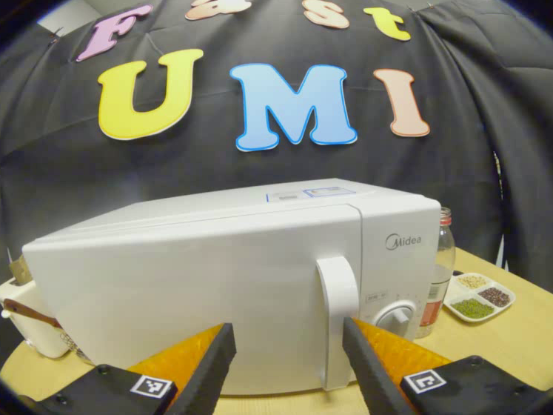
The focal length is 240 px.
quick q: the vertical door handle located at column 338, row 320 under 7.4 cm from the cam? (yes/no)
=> no
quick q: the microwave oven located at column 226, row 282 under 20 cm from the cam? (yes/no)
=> yes
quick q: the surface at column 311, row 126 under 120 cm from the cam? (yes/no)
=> yes
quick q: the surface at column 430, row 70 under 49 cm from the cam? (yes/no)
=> no
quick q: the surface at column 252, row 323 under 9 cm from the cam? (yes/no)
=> no
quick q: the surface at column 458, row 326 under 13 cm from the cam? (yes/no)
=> no
